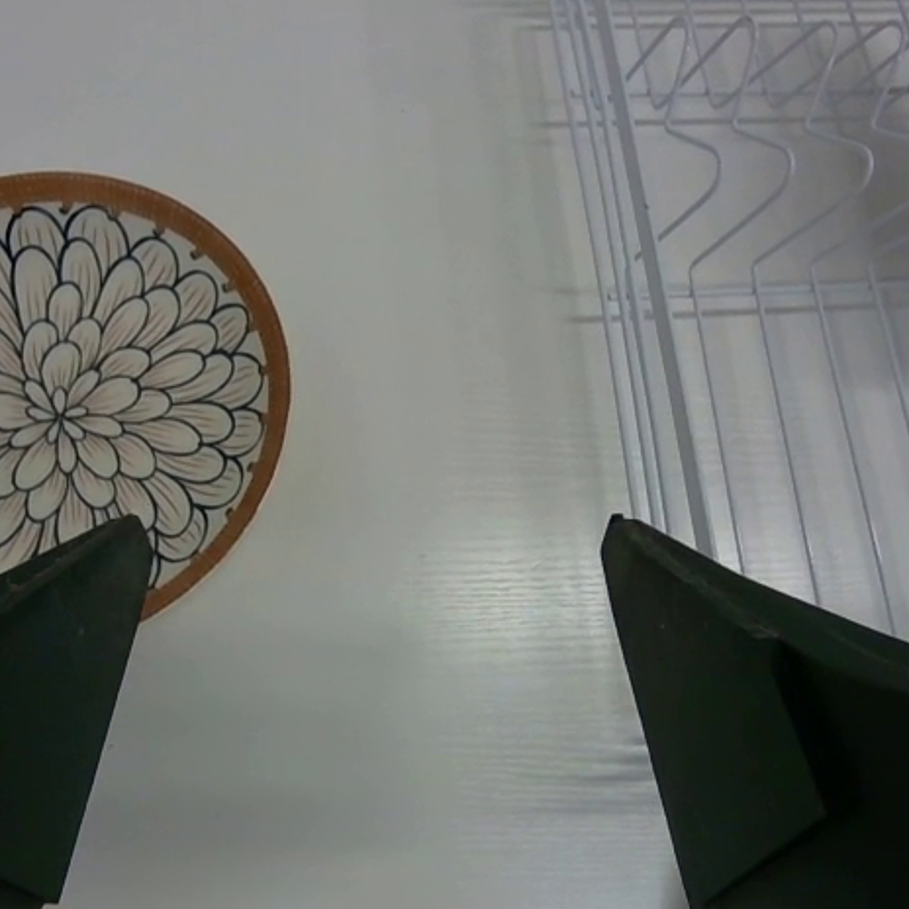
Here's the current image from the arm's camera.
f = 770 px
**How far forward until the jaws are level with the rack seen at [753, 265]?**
23.0cm

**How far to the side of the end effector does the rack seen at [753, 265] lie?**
right: 18.2cm

